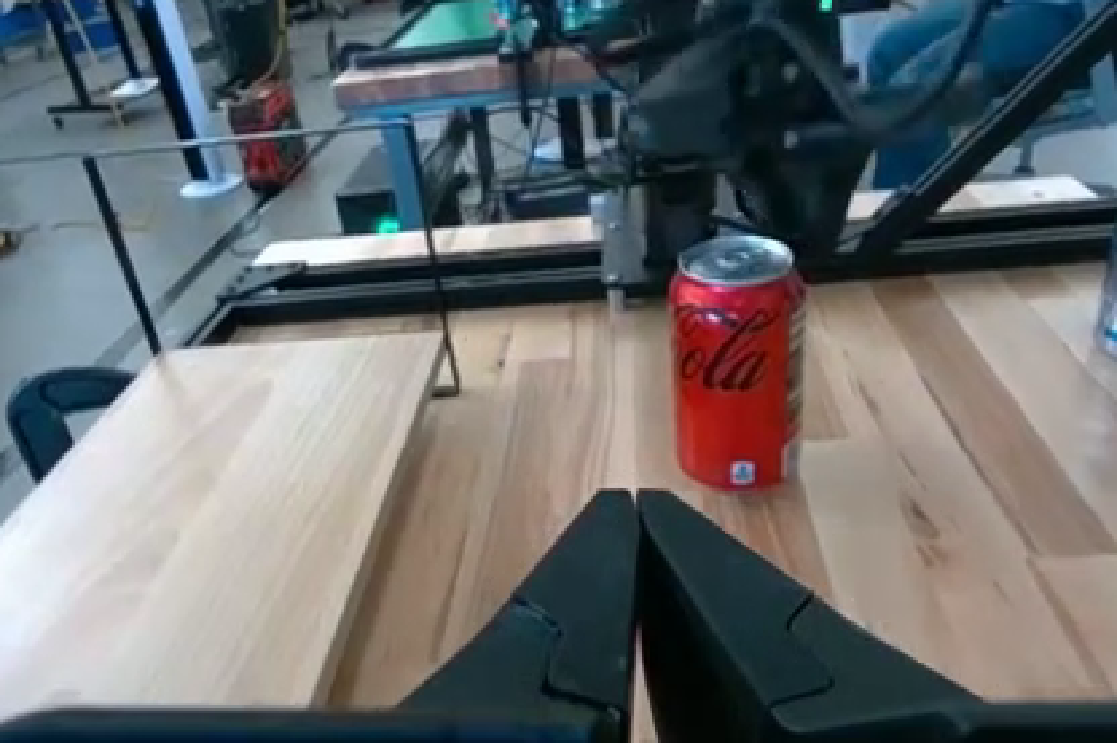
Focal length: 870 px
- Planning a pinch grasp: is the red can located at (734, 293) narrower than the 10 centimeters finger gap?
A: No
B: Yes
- B
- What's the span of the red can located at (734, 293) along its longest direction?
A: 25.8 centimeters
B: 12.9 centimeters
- B
